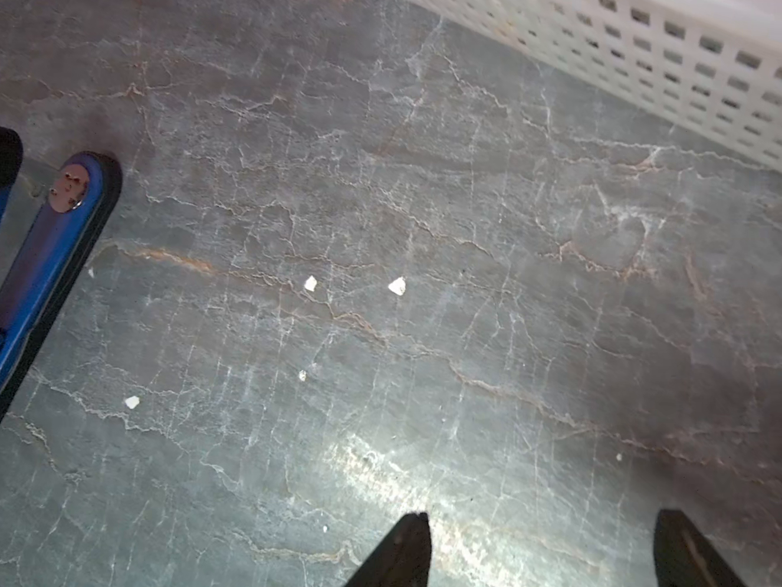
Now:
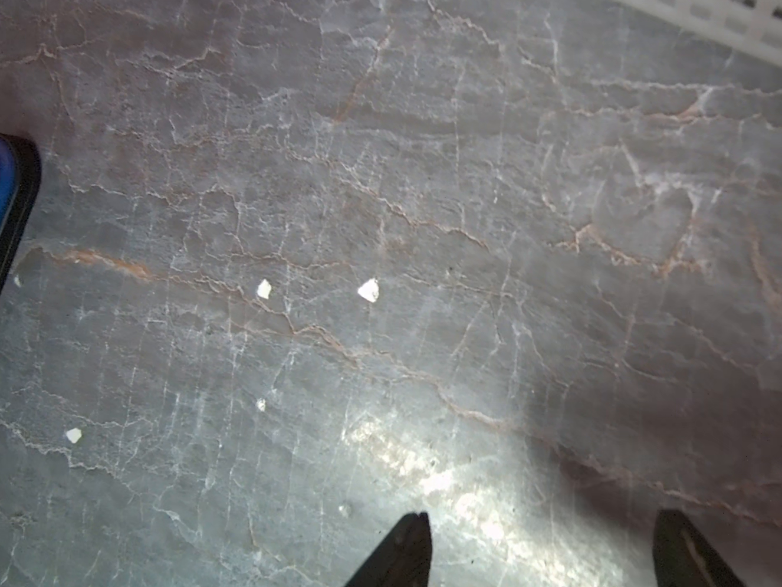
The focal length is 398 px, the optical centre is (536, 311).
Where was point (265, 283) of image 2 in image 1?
[311, 279]
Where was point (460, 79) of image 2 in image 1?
[477, 131]
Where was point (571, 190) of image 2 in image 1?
[557, 216]
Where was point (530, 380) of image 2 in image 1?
[522, 356]
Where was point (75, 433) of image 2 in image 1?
[134, 400]
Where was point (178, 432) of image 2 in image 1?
[227, 399]
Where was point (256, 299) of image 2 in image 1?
[303, 291]
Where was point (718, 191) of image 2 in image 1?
[663, 220]
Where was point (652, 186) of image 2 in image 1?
[616, 214]
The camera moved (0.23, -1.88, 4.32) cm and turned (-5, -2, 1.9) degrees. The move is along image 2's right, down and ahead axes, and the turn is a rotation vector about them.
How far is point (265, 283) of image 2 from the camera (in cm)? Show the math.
Same point in image 1: (311, 279)
Lens distortion: small
Without the rotation = (311, 279) rotated by (5, 2, -1.9) degrees = (325, 252)
Disparity in x = 325 - 265 = 60 px
Pixels from centre = 325 - 536 = -211 px
Depth = (focal length × move right - pixels from centre × move ahead) / disparity = (398 × 0.23 - (-211) × 4.32) / 60 = (91.54 - (-911.52)) / 60 = 1003.06 / 60 = 16.7 cm
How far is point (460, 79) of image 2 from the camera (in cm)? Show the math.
Same point in image 1: (477, 131)
Lens distortion: small, but non-square pixels can throw off triangulation
Depth ≈ 15.1 cm
